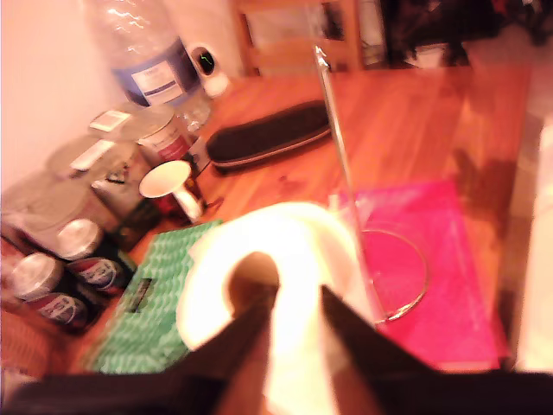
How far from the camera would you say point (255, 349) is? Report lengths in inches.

It's about 3.9 inches away.

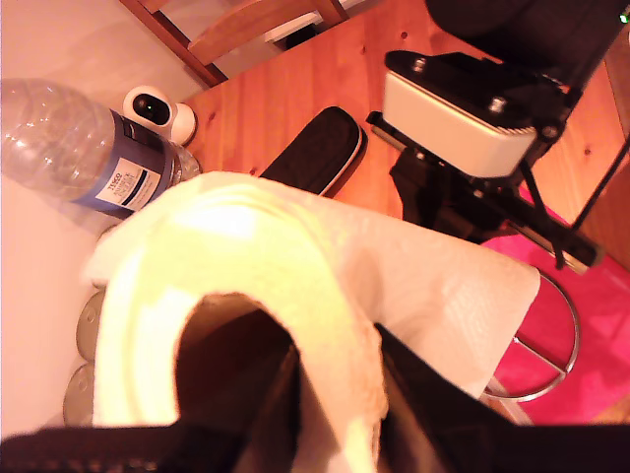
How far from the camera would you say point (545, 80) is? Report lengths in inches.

It's about 9.0 inches away.

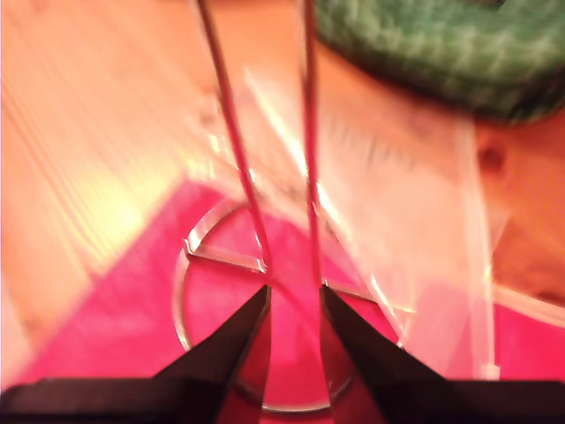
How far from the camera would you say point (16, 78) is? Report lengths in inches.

It's about 13.8 inches away.

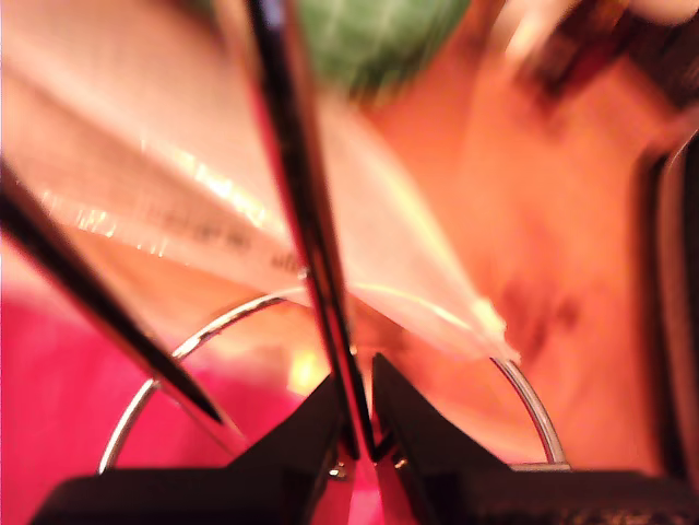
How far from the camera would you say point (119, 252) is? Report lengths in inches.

It's about 7.8 inches away.

